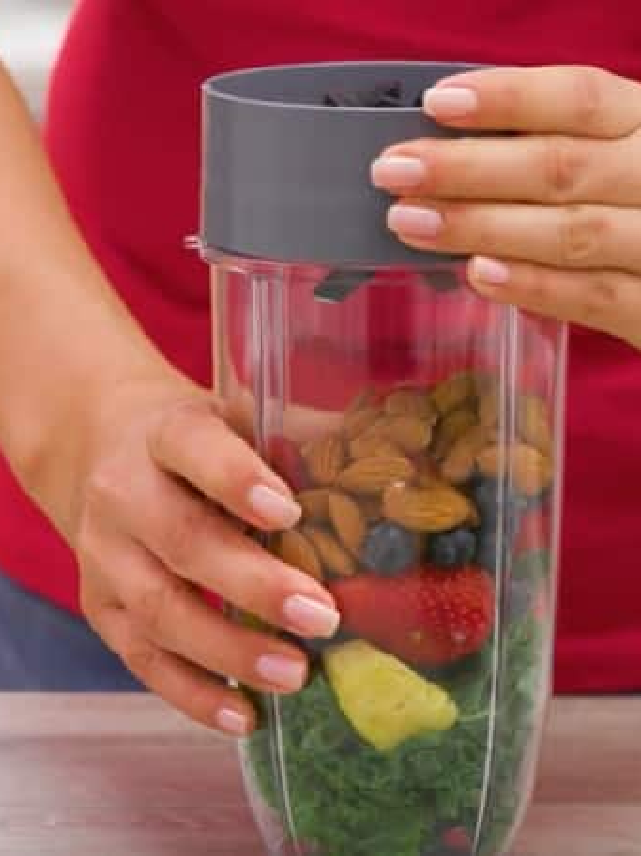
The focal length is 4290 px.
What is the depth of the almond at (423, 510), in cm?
107.0
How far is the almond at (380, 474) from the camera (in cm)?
106.3
